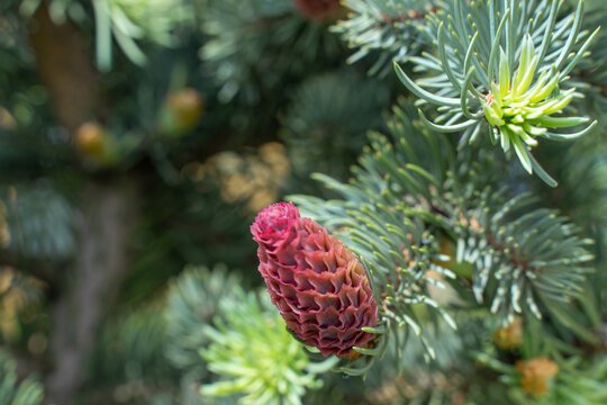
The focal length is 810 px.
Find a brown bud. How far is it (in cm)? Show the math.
Position in the image: (182, 110)
Edge pixels: (164, 132), (198, 91)
Apparent span = sqrt((198 - 164)**2 + (132 - 91)**2) = 53 px
Actual span ~ 2.2 cm
Depth = focal length * actual span / apparent span = 810 * 2.2 / 53 = 33.6 cm
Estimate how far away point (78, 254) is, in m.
0.378
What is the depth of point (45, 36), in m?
0.353
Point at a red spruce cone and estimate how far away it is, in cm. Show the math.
Position in the image: (314, 281)
Edge pixels: (265, 208), (358, 356)
Apparent span = sqrt((358 - 265)**2 + (356 - 208)**2) = 175 px
Actual span ~ 4.2 cm
Depth = focal length * actual span / apparent span = 810 * 4.2 / 175 = 19.4 cm
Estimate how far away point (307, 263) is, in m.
0.195
